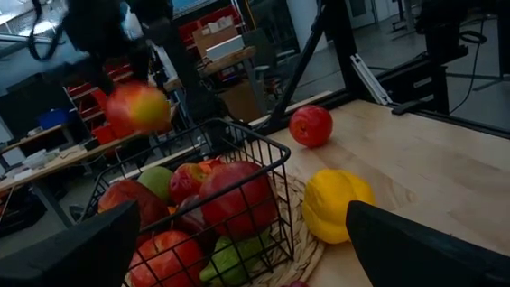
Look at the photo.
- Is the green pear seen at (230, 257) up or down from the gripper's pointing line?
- down
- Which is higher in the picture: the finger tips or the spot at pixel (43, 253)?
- the finger tips
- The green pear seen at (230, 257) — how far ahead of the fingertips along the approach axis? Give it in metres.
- 0.160 metres
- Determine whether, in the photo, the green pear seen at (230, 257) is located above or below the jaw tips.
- below
